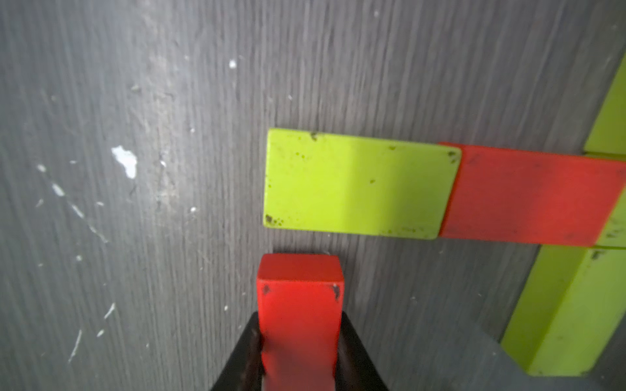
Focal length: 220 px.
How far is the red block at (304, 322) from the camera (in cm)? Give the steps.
Real size ≈ 2.8 cm
Opposite edges: (258, 322), (340, 322)
Apparent size = 340 - 258 = 82 px
Distance from the camera = focal length * real size / apparent size = 220 * 2.8 / 82 = 7.5 cm
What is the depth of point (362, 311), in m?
0.100
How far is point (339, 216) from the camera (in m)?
0.070
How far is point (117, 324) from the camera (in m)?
0.100
